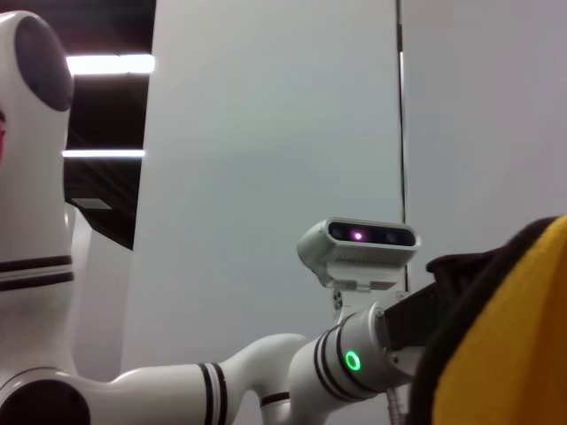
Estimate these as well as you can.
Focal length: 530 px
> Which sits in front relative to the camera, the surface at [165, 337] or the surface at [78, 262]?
surface at [165, 337]
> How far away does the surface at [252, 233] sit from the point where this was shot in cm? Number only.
75.2
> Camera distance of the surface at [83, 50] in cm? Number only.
429.5
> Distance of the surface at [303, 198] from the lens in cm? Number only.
75.1
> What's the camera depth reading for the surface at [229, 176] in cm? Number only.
78.7
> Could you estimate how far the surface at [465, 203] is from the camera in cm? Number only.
70.3
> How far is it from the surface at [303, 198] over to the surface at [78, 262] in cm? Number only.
222.7
